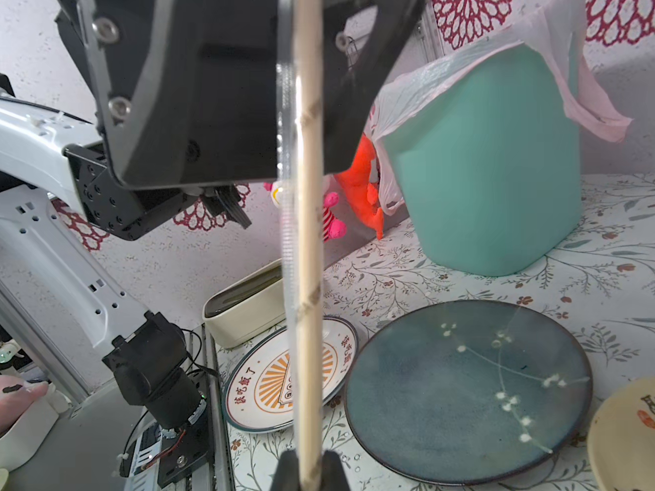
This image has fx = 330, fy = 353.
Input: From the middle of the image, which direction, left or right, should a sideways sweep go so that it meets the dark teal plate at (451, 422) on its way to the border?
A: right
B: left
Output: A
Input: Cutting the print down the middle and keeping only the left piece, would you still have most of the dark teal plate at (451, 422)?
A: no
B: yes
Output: A
